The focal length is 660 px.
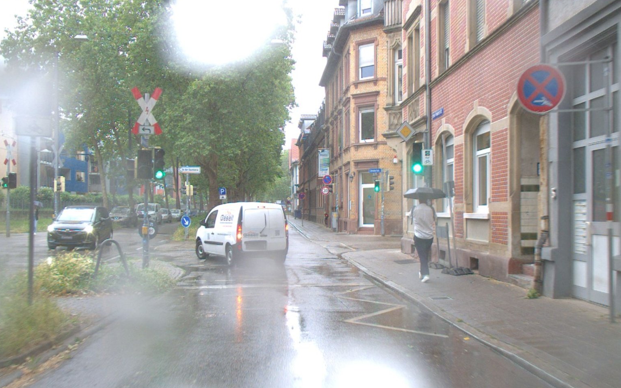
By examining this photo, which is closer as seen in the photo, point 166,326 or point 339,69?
point 166,326

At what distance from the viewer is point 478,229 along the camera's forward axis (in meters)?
14.5

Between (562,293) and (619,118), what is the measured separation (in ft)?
10.1

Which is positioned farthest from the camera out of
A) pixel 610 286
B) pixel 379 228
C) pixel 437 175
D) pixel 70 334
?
pixel 379 228

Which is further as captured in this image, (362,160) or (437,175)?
(362,160)

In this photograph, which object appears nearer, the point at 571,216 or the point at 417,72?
the point at 571,216

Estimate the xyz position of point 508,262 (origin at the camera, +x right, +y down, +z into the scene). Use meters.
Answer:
(3.74, 1.23, 12.42)

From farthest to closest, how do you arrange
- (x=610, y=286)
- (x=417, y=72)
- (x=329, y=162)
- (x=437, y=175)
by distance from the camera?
1. (x=329, y=162)
2. (x=417, y=72)
3. (x=437, y=175)
4. (x=610, y=286)

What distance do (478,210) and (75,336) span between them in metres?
10.1

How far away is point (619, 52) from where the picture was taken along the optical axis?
8877 mm

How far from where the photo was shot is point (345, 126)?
40.7 metres

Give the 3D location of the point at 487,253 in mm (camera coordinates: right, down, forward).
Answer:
(3716, 1179, 13755)

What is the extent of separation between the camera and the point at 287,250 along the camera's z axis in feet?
62.8

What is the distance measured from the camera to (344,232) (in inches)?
1518

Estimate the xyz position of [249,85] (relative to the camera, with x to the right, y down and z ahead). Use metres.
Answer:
(-4.01, -6.87, 43.45)

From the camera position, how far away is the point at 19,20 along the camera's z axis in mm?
7792

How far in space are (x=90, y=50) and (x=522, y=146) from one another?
8.01 metres

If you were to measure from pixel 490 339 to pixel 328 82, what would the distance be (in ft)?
148

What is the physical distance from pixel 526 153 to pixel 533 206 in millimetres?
977

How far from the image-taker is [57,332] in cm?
741

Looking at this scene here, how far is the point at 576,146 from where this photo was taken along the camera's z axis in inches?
406

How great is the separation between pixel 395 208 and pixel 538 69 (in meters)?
27.9

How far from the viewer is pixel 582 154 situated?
33.8 feet
